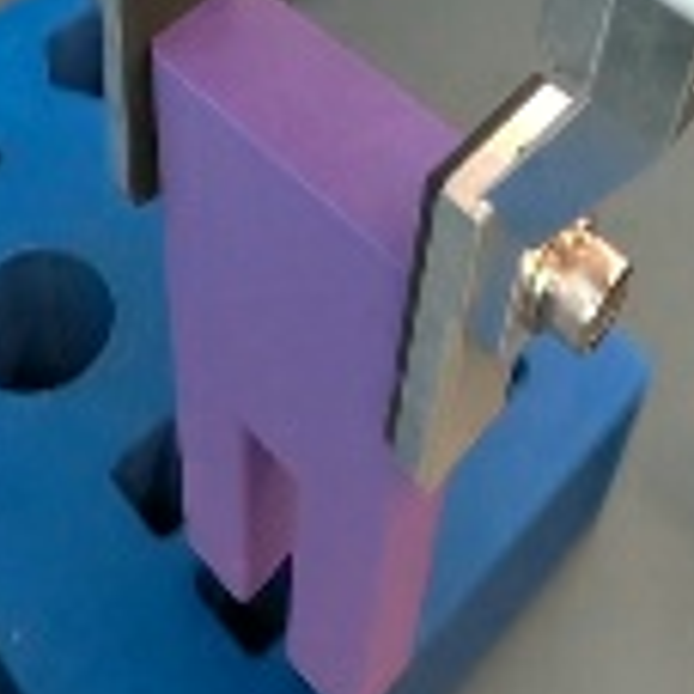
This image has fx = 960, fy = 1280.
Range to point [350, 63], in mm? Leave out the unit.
149

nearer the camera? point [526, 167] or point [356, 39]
point [526, 167]

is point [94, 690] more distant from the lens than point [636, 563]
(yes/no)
No

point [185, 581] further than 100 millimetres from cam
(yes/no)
Yes

